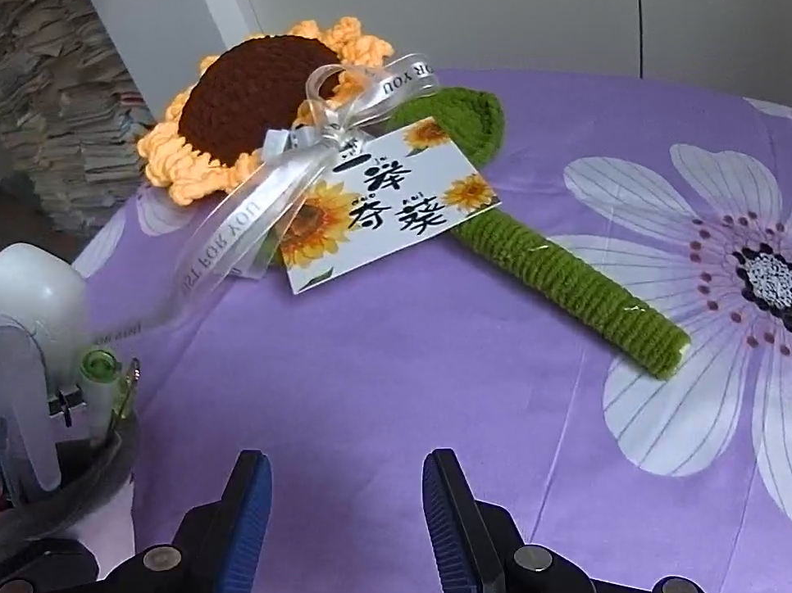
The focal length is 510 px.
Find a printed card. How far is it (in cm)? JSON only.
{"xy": [409, 184], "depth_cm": 25.0}
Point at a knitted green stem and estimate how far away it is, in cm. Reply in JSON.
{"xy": [582, 291], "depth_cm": 19.3}
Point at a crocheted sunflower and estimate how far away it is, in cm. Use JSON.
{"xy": [209, 136], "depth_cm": 31.9}
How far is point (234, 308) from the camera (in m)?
0.275
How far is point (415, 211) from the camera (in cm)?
23.9
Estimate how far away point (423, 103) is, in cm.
29.2
